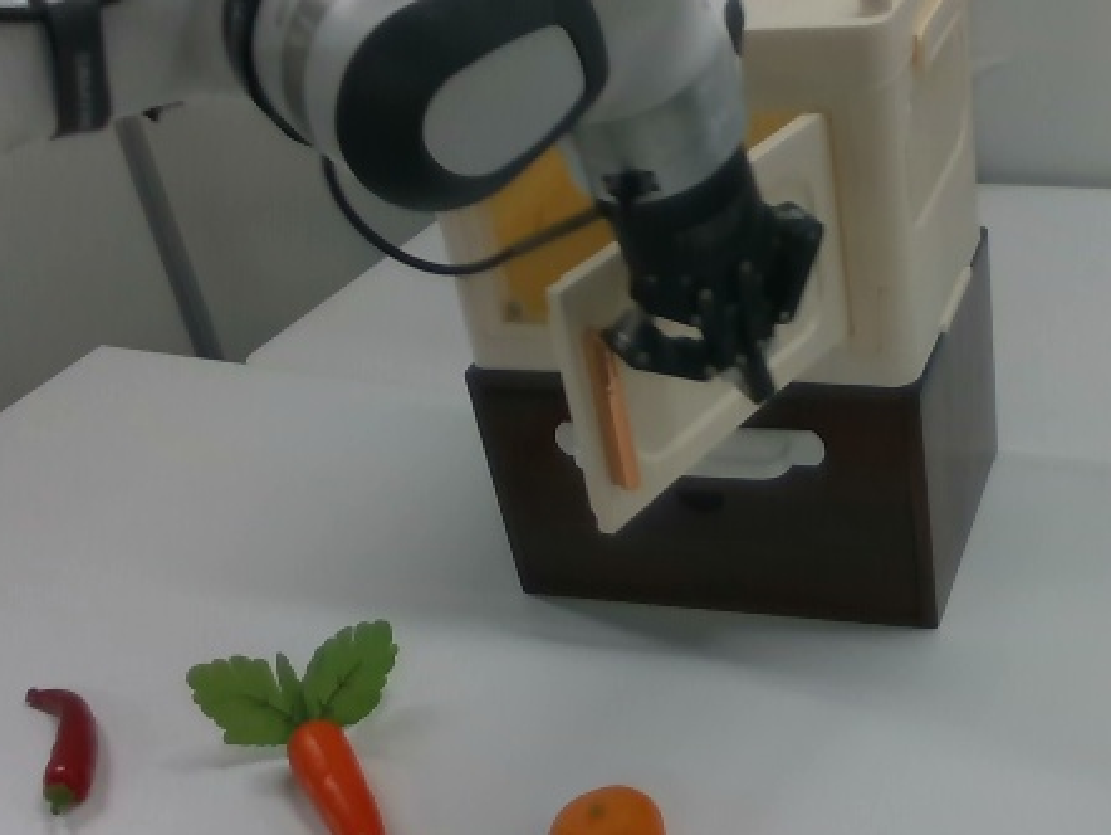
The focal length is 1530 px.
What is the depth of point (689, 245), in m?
0.711
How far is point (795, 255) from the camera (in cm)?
79.0
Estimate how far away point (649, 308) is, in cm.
75.2
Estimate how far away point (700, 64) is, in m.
0.648
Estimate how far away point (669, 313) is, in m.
0.759
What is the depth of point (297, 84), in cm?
58.7
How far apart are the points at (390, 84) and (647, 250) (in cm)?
18.1
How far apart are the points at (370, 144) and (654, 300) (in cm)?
20.4
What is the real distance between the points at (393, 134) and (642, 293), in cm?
20.9
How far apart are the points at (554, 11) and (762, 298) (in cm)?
23.5
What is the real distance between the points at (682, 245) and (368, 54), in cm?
19.2
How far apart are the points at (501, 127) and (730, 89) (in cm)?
12.9
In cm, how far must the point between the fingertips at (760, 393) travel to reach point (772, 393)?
1.2
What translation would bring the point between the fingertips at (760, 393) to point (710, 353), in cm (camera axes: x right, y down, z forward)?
-2.7, -1.8, -4.7
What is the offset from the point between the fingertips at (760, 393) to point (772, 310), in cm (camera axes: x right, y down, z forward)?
0.6, -4.1, -4.1
